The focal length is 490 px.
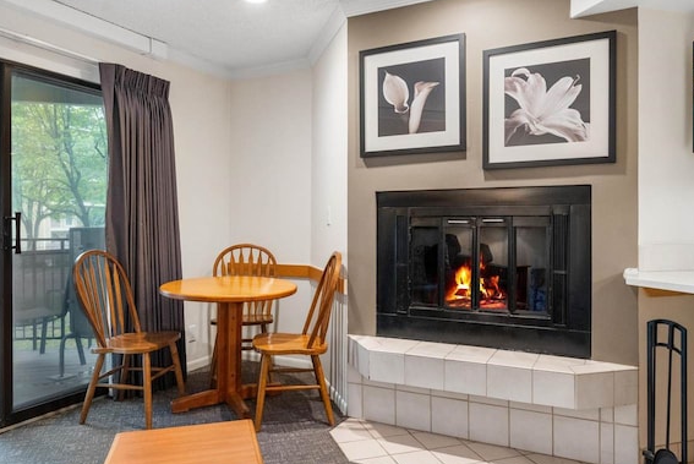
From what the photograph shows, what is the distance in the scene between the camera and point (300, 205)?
3.77 metres

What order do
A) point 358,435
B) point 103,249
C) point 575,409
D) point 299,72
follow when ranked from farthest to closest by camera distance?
point 299,72 → point 103,249 → point 358,435 → point 575,409

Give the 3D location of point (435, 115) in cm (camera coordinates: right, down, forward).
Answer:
(46, -61, 256)

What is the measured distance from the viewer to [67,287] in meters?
2.99

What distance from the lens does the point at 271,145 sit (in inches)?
152

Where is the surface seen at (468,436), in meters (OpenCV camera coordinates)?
(0.62, 1.04, 2.48)

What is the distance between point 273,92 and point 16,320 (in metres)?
2.33

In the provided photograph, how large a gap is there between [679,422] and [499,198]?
129 cm

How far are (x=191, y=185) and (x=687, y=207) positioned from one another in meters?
3.14

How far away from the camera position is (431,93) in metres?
2.57

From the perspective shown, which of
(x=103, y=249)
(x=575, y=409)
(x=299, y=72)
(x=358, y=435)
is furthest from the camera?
(x=299, y=72)

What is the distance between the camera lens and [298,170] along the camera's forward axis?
376 centimetres

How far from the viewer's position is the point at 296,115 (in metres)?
3.75

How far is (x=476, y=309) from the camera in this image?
253 centimetres

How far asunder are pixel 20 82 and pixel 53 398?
1.81m

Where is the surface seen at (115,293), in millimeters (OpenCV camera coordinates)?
(-1405, 371, 2961)

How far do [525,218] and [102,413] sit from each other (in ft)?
8.54

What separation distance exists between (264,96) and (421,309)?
2229 mm

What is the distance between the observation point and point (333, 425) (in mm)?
2647

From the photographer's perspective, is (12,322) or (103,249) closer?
(12,322)

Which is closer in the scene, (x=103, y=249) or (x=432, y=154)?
(x=432, y=154)

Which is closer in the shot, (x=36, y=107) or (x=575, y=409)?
(x=575, y=409)

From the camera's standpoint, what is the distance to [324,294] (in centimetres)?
280
